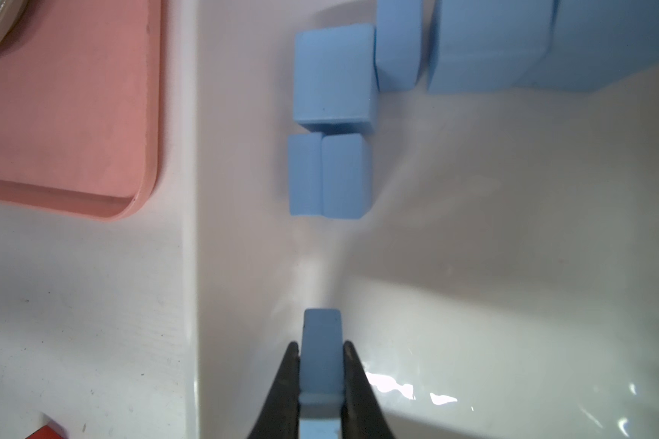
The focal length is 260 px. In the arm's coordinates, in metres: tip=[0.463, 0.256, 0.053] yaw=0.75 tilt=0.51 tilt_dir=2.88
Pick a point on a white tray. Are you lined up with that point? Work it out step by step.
White tray: pixel (469, 240)
Where the gripper would land: (321, 354)
Offset right in the picture ≈ 0.056 m
Offset up in the picture ≈ 0.038 m
Picture right, in the arm's axes = (cos(yaw), sin(yaw)) = (cos(0.75), sin(0.75)) = (0.732, 0.682)
Picture up, in the arm's axes = (-sin(yaw), cos(yaw)) = (-0.682, 0.732)
Move = offset right × picture right + offset up × picture up = 0.056 × (0.732, 0.682) + 0.038 × (-0.682, 0.732) = (0.015, 0.066) m
New position = tip + move = (0.463, 0.256) + (0.015, 0.066) = (0.478, 0.322) m
Distance to move = √(0.015² + 0.066²) = 0.068 m
Lined up (within 0.02 m)? 0.068 ≥ 0.02, so no
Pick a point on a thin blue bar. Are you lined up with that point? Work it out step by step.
Thin blue bar: pixel (322, 327)
Where the gripper would land: (321, 354)
Offset right in the picture ≈ 0.000 m
Offset up in the picture ≈ 0.009 m
Picture right, in the arm's axes = (cos(yaw), sin(yaw)) = (cos(0.75), sin(0.75)) = (0.732, 0.682)
Picture up, in the arm's axes = (-sin(yaw), cos(yaw)) = (-0.682, 0.732)
Move = offset right × picture right + offset up × picture up = 0.000 × (0.732, 0.682) + 0.009 × (-0.682, 0.732) = (-0.006, 0.007) m
New position = tip + move = (0.463, 0.256) + (-0.006, 0.007) = (0.457, 0.263) m
Distance to move = √((-0.006)² + 0.007²) = 0.009 m
Lined up (within 0.02 m)? 0.009 < 0.02, so yes
